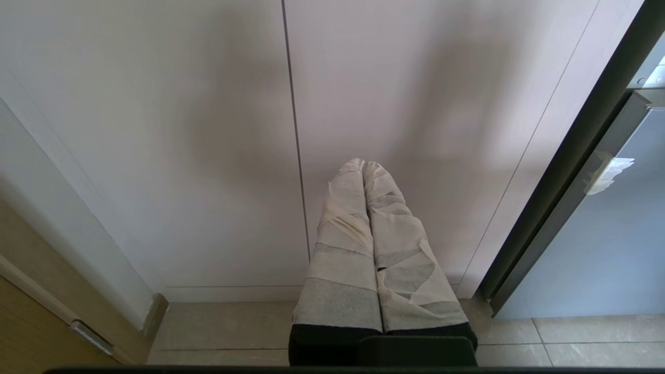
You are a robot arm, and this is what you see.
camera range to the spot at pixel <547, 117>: 0.635m.
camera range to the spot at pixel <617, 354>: 1.020m.
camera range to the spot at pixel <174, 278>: 0.954m.
